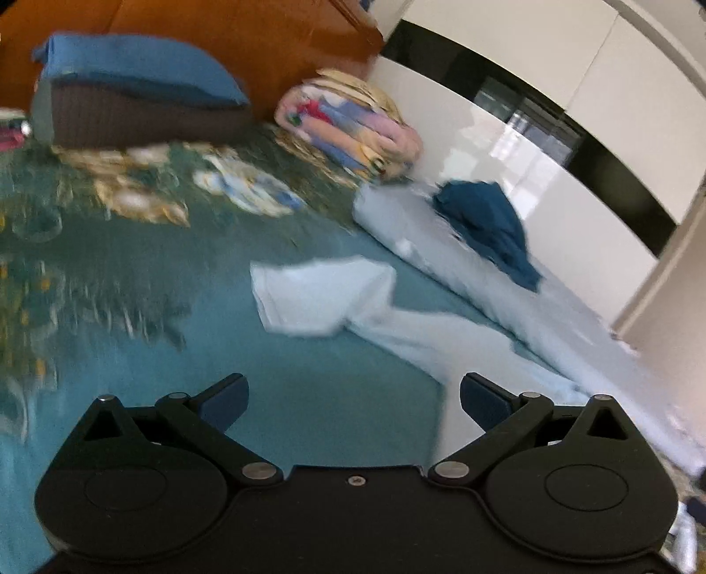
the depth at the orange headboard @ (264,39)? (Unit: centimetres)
66.2

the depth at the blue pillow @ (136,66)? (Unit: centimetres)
29.5

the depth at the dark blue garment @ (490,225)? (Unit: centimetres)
67.2

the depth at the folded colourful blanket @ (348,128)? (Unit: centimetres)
89.9

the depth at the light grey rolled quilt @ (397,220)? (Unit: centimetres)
52.3

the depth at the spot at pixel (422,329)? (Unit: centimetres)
36.4

